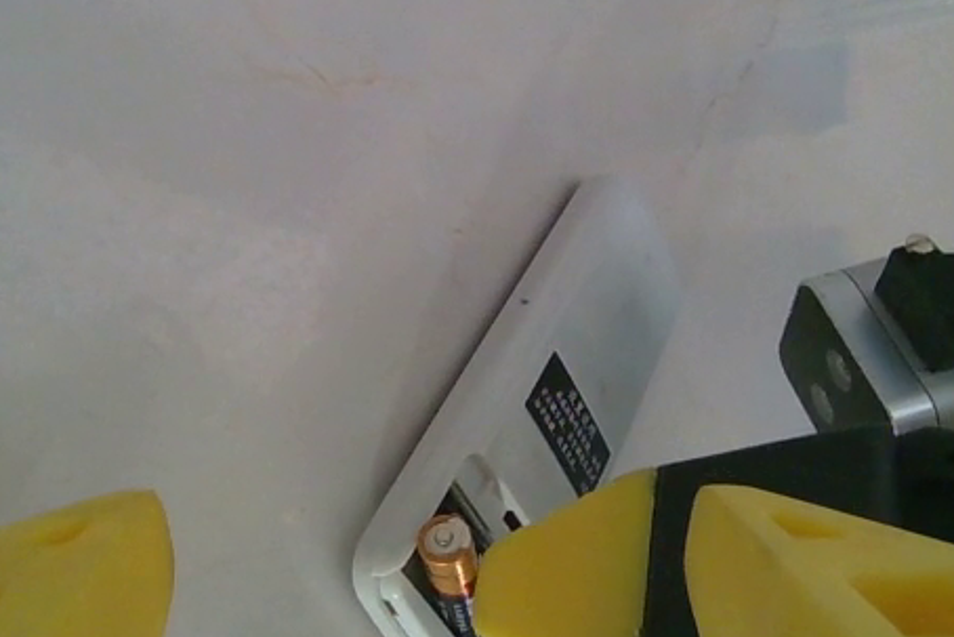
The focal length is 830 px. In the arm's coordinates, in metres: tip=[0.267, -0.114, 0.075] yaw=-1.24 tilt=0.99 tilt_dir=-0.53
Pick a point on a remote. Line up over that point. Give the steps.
Remote: at (583, 329)
Going straight down, the gripper lands at: (144, 472)
Offset right in the image ≈ 0.104 m
Offset up in the image ≈ 0.022 m
Image right, in the arm's axes = (cos(yaw), sin(yaw)) = (cos(-1.24), sin(-1.24)) = (0.325, -0.946)
Image up, in the arm's axes = (-sin(yaw), cos(yaw)) = (0.946, 0.325)
Move = offset right · image right + offset up · image up = 0.104 · (0.325, -0.946) + 0.022 · (0.946, 0.325) = (0.055, -0.091) m
Goal = tip + move = (0.267, -0.114) + (0.055, -0.091) = (0.322, -0.205) m
Length of the move = √(0.055² + (-0.091)²) = 0.106 m
Lined up to begin with (within 0.02 m)? 0.106 ≥ 0.02, so no
